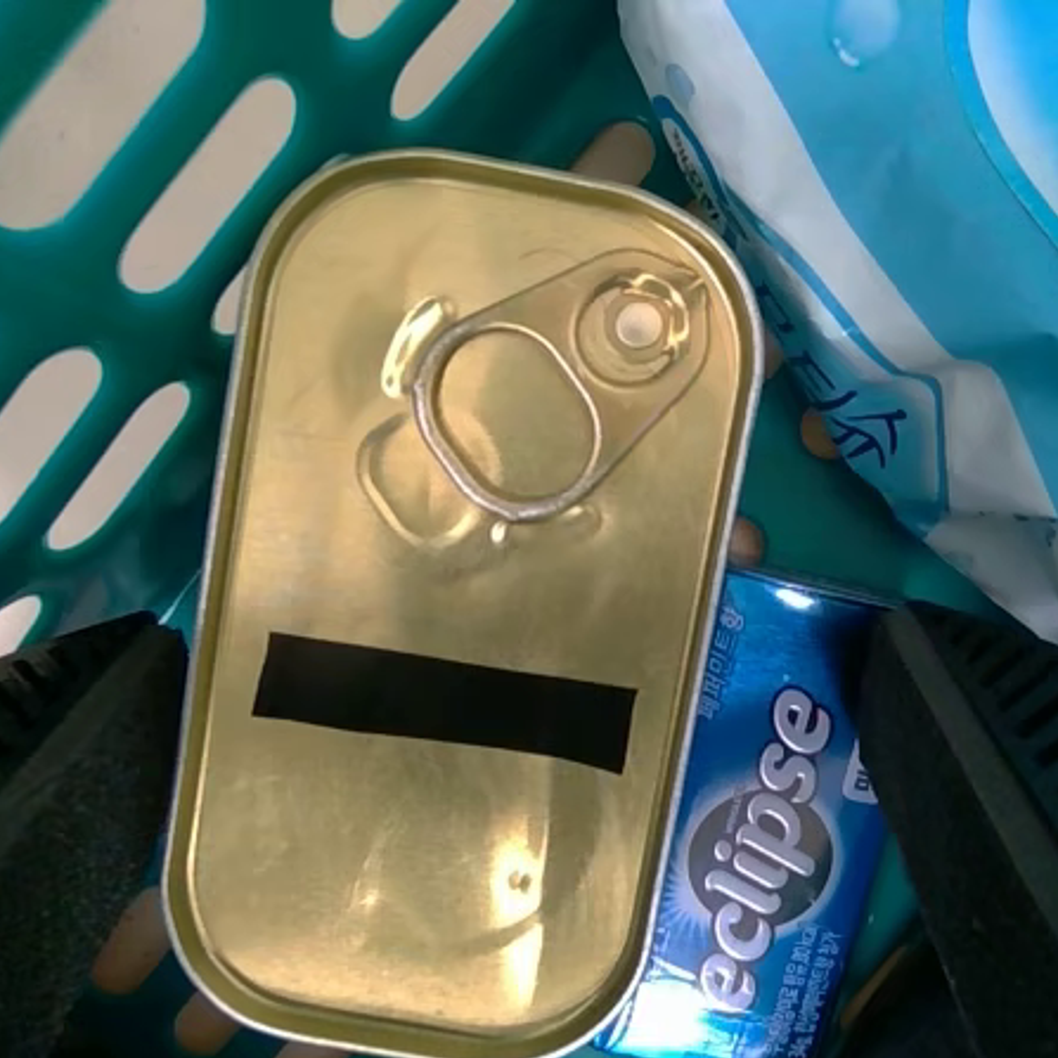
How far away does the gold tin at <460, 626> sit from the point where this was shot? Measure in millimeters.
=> 104 millimeters.
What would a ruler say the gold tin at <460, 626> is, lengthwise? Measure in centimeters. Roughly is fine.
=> 10 centimeters.
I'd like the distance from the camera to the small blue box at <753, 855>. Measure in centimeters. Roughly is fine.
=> 13 centimeters.
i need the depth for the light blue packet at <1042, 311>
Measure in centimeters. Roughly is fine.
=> 11 centimeters.
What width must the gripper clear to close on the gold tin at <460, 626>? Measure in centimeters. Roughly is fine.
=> 6 centimeters.
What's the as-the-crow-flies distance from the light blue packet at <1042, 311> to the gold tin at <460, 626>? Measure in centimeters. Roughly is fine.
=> 8 centimeters.
